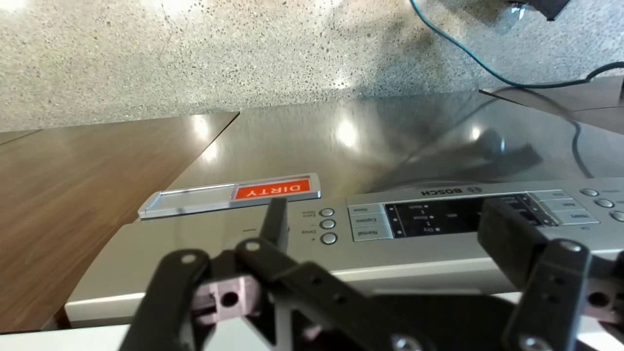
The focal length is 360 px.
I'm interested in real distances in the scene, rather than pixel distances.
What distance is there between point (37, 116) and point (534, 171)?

Close to 1217 millimetres.

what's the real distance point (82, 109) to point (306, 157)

I'd say 834 millimetres.

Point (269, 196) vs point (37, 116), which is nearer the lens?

point (269, 196)

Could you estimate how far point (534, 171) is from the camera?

397 millimetres from the camera.

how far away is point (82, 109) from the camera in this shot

The depth is 1013 millimetres.

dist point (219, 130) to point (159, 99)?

The distance is about 381 millimetres.

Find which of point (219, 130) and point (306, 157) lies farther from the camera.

That's point (219, 130).

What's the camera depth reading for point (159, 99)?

I'd estimate 1003 millimetres.

